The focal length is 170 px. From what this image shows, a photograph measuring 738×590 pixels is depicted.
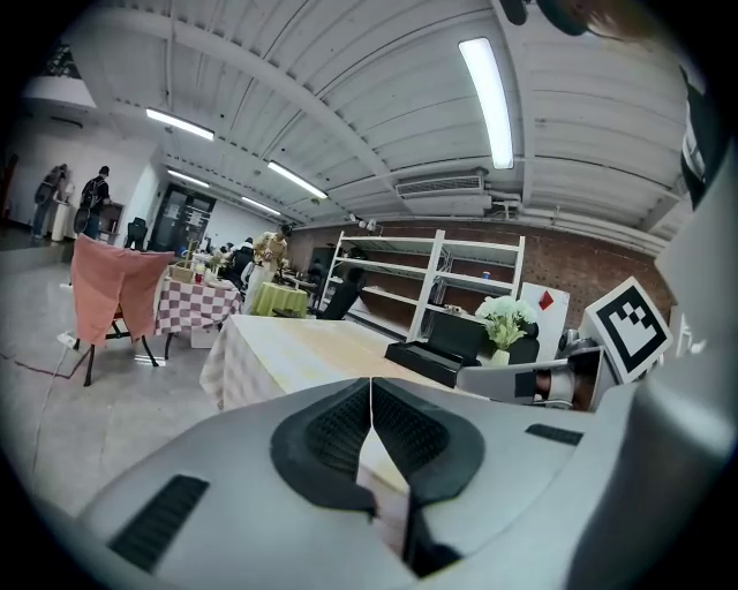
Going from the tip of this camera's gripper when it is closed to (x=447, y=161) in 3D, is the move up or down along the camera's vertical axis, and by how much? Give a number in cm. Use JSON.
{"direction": "up", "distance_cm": 164.7}

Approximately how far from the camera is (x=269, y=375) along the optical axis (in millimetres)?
261

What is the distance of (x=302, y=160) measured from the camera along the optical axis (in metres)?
2.531

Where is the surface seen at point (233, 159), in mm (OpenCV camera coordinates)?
(-2782, -2786, 2518)

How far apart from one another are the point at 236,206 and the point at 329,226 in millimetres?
3237

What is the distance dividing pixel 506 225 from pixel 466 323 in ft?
5.686

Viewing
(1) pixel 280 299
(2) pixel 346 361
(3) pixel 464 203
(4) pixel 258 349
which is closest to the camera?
(4) pixel 258 349

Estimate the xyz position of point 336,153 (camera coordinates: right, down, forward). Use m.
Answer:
(-0.492, -2.170, 2.245)

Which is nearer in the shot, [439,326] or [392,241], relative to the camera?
[439,326]

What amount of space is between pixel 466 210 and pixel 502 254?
0.927 m

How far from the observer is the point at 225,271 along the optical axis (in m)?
3.561

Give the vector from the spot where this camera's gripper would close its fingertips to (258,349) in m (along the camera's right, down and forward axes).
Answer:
(-0.236, 0.064, 0.211)

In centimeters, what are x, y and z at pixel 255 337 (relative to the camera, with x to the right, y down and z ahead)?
(-27.1, 10.5, 37.1)

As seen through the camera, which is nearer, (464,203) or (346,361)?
(346,361)

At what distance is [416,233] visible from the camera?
2985mm

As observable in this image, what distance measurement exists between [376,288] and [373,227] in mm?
1086

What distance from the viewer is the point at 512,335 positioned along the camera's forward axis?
1.326ft

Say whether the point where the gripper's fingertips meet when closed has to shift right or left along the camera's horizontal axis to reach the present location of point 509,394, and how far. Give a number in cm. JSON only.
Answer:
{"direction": "right", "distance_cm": 11.2}

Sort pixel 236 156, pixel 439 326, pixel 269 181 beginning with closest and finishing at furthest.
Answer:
1. pixel 439 326
2. pixel 236 156
3. pixel 269 181

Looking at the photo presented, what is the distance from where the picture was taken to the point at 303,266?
4.875 metres

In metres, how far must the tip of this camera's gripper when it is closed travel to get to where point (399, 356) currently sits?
0.412

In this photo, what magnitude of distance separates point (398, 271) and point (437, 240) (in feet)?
2.830

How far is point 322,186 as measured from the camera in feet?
10.804

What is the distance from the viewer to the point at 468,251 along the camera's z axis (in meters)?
2.048

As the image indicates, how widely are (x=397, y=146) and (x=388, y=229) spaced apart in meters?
1.671

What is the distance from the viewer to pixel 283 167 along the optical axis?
2.300 m

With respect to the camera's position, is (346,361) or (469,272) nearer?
(346,361)
